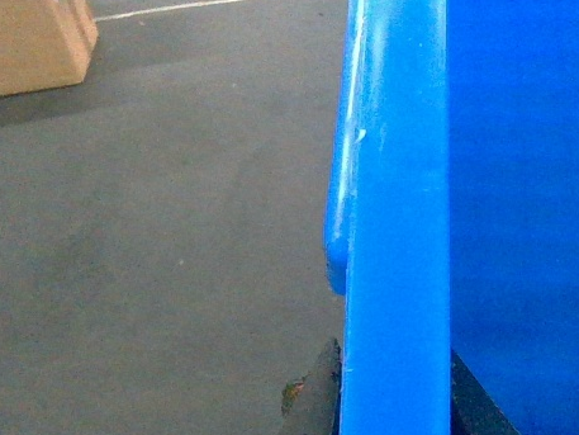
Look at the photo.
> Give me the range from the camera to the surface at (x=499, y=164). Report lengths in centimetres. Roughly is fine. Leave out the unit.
24
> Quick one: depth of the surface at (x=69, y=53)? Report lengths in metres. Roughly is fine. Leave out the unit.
0.92
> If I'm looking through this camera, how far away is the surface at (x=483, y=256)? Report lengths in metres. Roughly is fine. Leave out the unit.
0.23
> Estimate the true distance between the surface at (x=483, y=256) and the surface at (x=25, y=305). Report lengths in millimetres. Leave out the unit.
508
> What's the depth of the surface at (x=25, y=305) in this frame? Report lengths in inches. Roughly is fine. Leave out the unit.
22
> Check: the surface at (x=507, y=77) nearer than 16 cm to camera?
no
